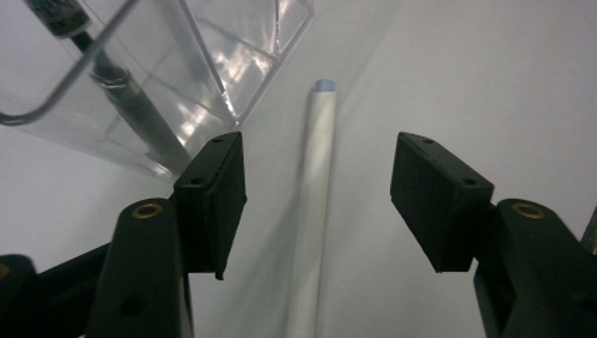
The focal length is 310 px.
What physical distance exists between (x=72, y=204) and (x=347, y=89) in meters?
0.154

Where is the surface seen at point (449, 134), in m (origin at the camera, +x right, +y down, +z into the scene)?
(0.082, -0.019, 0.165)

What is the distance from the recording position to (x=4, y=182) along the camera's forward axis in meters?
0.153

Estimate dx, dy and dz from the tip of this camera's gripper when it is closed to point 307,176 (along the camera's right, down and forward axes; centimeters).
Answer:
(-0.5, 0.2, 3.7)

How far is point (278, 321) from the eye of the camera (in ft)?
0.473

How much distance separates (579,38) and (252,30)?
190 millimetres

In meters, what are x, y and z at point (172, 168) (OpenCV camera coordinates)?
(-0.059, 0.000, 0.143)

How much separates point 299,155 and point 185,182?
0.090 m

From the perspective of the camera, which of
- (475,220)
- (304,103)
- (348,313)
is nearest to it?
(475,220)

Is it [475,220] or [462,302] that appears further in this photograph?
[462,302]

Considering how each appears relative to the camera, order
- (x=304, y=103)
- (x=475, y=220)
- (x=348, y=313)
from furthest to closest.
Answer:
(x=304, y=103), (x=348, y=313), (x=475, y=220)

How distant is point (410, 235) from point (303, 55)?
113 millimetres

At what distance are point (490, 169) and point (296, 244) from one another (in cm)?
11.0

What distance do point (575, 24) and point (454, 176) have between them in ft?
0.605

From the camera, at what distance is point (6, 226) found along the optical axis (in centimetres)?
14.9

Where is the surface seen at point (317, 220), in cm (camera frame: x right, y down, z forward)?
(0.9, 2.4, 14.4)

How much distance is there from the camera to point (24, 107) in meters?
0.161

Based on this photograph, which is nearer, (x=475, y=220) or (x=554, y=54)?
(x=475, y=220)

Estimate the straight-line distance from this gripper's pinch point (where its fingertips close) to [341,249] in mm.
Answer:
56

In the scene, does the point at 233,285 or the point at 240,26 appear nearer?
the point at 233,285

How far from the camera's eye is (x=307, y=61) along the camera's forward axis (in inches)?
6.72

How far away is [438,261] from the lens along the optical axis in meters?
0.080

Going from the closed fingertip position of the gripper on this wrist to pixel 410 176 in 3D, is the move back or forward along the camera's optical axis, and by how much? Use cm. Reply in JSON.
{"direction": "back", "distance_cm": 1.7}

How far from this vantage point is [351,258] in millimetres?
151

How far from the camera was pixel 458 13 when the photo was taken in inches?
7.05

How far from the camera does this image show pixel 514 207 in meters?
0.072

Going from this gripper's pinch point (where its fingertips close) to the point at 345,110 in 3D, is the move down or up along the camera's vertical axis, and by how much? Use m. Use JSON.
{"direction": "up", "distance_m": 0.034}
